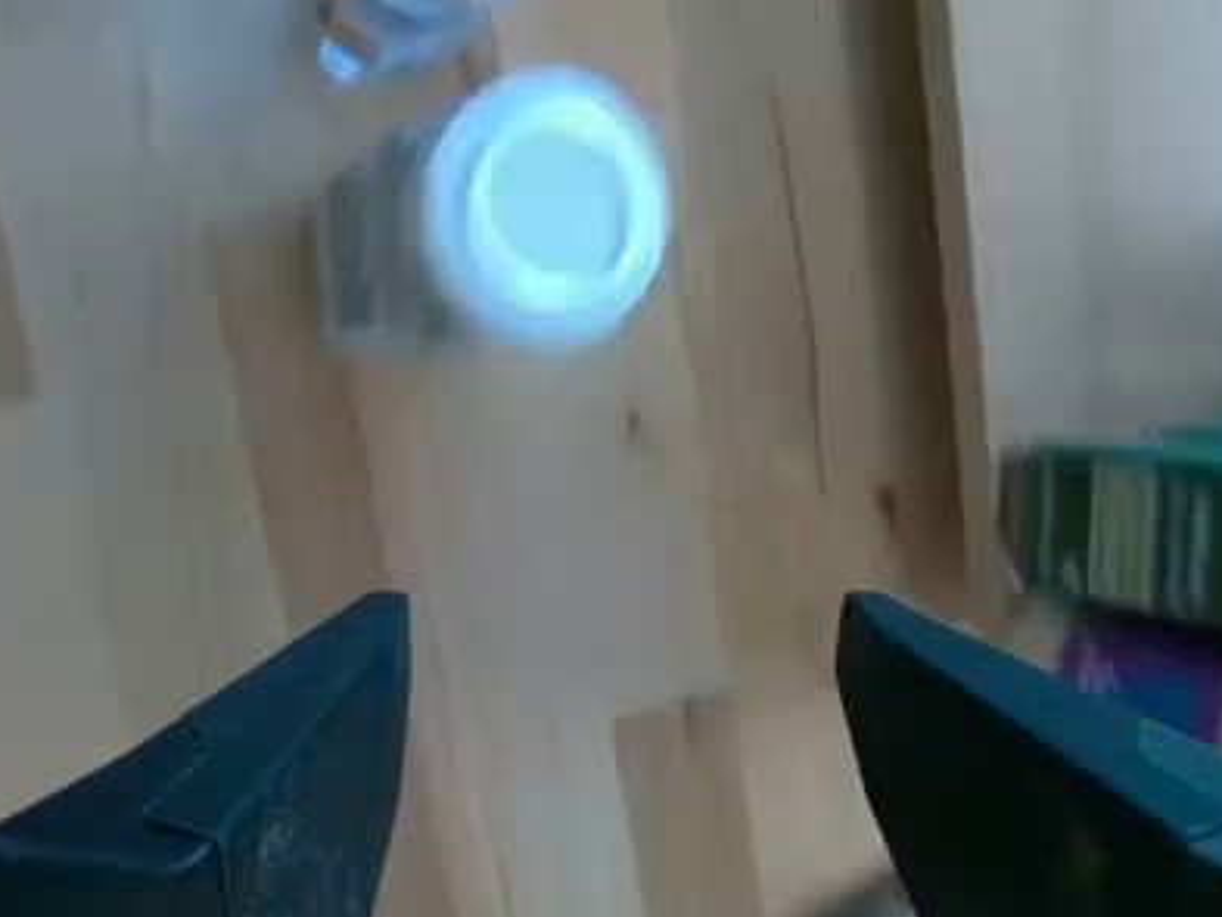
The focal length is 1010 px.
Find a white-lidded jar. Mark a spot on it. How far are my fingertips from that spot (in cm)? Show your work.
Where the fingertips would meet: at (633, 632), depth ≈ 10.9 cm
White-lidded jar: at (492, 228), depth ≈ 16.5 cm
Ahead = object depth − fingertip depth = 16.5 − 10.9 = 5.6 cm
Right of the fingertips ≈ -1.8 cm
Down from the fingertips ≈ -5.7 cm
Distance = √(ahead² + right² + down²) = √(5.6² + (-1.8)² + (-5.7)²) = 8.2 cm
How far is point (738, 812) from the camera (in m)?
0.327
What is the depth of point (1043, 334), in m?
0.299
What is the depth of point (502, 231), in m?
0.166
